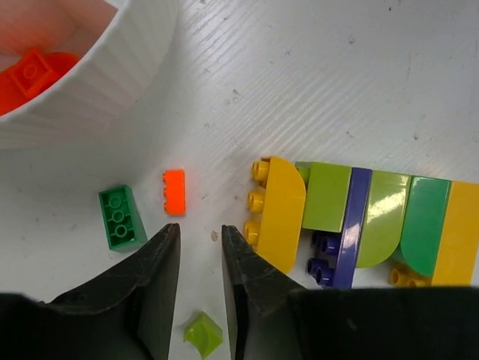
<question>Judged from the camera's view, is the sentence 'the small green brick at (123, 222) is not on the gripper's right' false or true?</question>
<answer>true</answer>
<question>Going by the picture, should the small green brick at (123, 222) be shifted left or right to make it less off-centre?</question>
<answer>right</answer>
